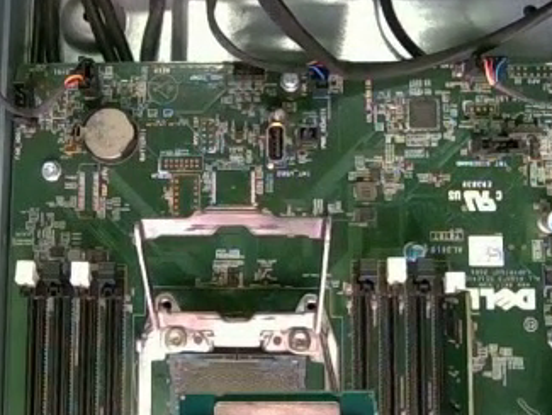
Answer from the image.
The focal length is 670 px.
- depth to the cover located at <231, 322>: 25.0 cm
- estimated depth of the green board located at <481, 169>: 26.5 cm
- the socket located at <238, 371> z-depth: 25.3 cm
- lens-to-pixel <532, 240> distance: 26.3 cm
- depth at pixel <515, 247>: 26.3 cm
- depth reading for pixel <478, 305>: 26.1 cm
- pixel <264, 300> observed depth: 25.9 cm
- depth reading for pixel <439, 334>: 25.5 cm
